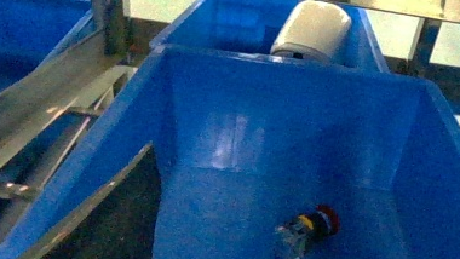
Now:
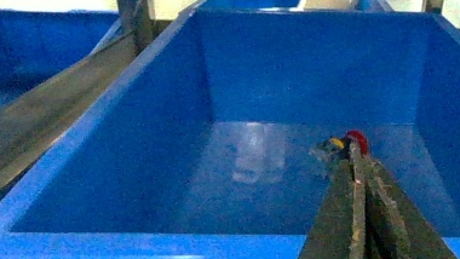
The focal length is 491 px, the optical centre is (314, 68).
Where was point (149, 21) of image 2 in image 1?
[123, 18]
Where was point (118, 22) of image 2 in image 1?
[89, 12]
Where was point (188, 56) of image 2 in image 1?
[152, 107]
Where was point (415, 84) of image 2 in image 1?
[397, 152]
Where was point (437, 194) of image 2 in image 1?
out of view
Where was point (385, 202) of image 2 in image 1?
on the gripper
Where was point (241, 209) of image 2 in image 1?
out of view
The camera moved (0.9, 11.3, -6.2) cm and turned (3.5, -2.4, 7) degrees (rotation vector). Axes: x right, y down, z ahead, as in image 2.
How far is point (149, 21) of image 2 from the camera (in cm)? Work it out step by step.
In image 1: (123, 18)
Lens distortion: small
With the camera's turn undone = (123, 18) rotated by (-3.5, 2.4, -7) degrees = (144, 71)
Shift in y = 71 − 21 = 50 px
Pixels from centre = 71 − 68 = 3 px
Depth = (focal length × move down − pixels from centre × move ahead) ÷ shift = (491 × 11.3 − 3 × (-6.2)) ÷ 50 = (5548.3 − (-18.6)) ÷ 50 = 5566.9 ÷ 50 = 111.3 cm
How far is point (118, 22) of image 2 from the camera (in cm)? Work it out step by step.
In image 1: (89, 12)
Lens distortion: small
With the camera's turn undone = (89, 12) rotated by (-3.5, 2.4, -7) degrees = (111, 69)
Shift in y = 69 − 22 = 47 px
Pixels from centre = 69 − 68 = 1 px
Depth = (focal length × move down − pixels from centre × move ahead) ÷ shift = (491 × 11.3 − 1 × (-6.2)) ÷ 47 = (5548.3 − (-6.2)) ÷ 47 = 5554.5 ÷ 47 = 118.2 cm
